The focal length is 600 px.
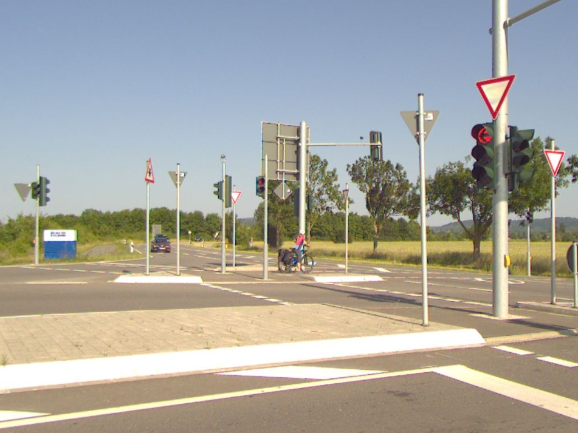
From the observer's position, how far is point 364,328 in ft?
25.9

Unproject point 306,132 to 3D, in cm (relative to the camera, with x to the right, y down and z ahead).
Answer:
(76, -341, 2552)

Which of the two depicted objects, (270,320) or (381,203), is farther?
(381,203)

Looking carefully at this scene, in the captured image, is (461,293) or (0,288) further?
(461,293)

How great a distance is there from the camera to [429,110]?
868 centimetres

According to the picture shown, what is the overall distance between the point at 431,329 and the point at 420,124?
2858 millimetres

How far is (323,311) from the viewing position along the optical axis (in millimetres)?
9512

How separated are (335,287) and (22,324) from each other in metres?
9.33

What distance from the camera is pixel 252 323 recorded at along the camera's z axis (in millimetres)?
8071

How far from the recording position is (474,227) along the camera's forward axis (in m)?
46.2

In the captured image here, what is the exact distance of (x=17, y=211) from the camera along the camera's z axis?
52034 millimetres

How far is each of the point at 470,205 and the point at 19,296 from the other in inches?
1558

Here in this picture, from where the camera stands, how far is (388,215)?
6006 centimetres

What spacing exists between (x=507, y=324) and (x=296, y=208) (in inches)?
638

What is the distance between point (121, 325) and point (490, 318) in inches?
235

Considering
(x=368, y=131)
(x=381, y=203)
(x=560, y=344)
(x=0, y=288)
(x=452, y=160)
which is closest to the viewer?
(x=560, y=344)

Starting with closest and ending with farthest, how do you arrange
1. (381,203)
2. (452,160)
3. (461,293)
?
1. (461,293)
2. (452,160)
3. (381,203)

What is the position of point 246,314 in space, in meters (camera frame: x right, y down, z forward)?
(-0.65, 1.43, 9.13)

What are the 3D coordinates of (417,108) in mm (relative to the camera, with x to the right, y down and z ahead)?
(1874, -1507, 8686)

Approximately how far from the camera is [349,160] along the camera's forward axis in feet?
191

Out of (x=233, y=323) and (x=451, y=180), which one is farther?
(x=451, y=180)

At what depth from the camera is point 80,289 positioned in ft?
43.1

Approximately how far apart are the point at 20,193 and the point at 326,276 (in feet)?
43.7
